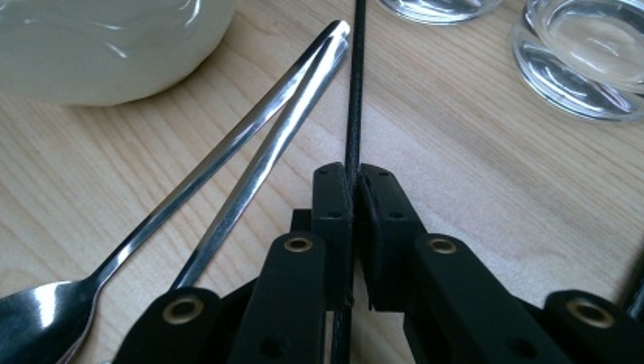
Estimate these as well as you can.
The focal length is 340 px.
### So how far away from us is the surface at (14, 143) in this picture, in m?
0.130 meters.

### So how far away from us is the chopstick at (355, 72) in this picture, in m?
0.133 meters.

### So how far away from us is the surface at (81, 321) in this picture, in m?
0.100 meters.

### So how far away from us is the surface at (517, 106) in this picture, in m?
0.125 meters.

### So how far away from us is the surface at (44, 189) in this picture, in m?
0.121 meters.

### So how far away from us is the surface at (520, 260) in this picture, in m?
0.104 meters.

